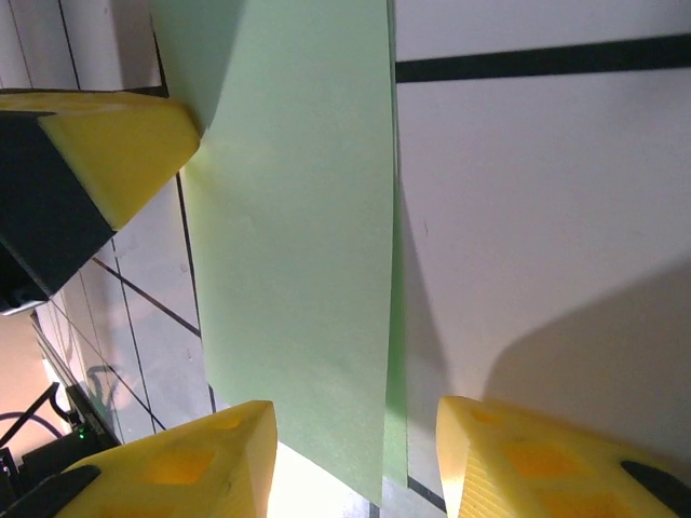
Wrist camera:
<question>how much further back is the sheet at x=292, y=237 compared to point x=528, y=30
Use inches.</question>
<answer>Depth difference is 2 in.</answer>
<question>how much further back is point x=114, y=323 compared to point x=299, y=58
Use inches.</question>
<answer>Depth difference is 8 in.</answer>
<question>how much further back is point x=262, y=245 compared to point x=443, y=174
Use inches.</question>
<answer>Depth difference is 2 in.</answer>
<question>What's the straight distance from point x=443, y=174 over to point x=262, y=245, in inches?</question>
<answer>My estimate is 3 in.</answer>
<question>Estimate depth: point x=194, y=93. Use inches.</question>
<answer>5 in from the camera.</answer>
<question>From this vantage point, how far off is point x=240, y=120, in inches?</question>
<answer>Point x=240, y=120 sits about 5 in away.</answer>
